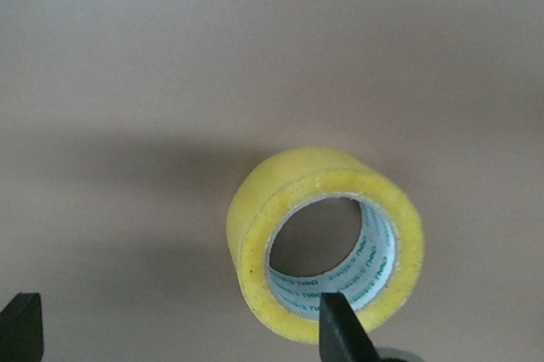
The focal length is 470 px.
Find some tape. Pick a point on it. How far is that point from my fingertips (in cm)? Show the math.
Where the fingertips would meet: at (181, 303), depth ≈ 16.4 cm
Tape: at (375, 277), depth ≈ 27.2 cm
Forward = object depth - fingertip depth = 27.2 - 16.4 = 10.8 cm
Right of the fingertips ≈ 10.6 cm
Down from the fingertips ≈ 2.6 cm
Straight-line distance = √(forward² + right² + down²) = √(10.8² + 10.6² + 2.6²) = 15.4 cm
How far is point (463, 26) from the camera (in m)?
0.29
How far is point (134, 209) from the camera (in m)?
0.29
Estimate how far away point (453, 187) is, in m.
0.31
